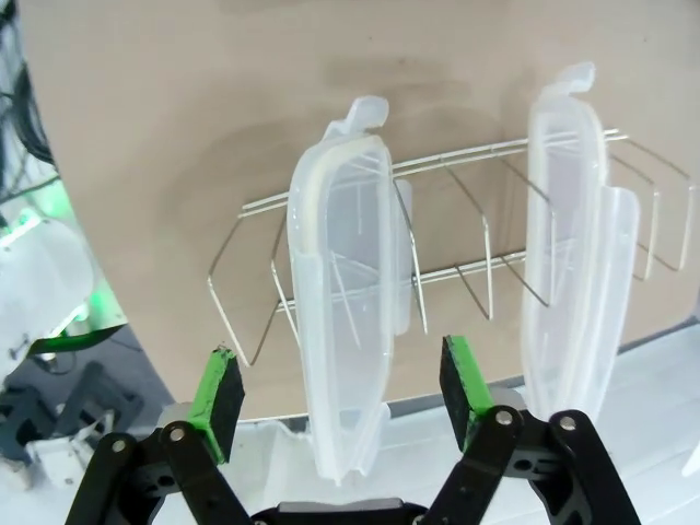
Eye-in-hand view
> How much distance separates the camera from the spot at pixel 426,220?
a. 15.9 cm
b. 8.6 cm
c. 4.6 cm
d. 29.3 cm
d
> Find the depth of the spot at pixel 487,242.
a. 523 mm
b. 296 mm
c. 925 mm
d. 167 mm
b
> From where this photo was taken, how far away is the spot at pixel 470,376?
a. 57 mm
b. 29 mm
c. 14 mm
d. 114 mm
d
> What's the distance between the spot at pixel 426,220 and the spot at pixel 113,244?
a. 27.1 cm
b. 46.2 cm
a
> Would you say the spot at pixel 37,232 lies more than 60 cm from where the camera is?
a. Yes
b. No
b
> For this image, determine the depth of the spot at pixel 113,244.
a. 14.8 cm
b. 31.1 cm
b
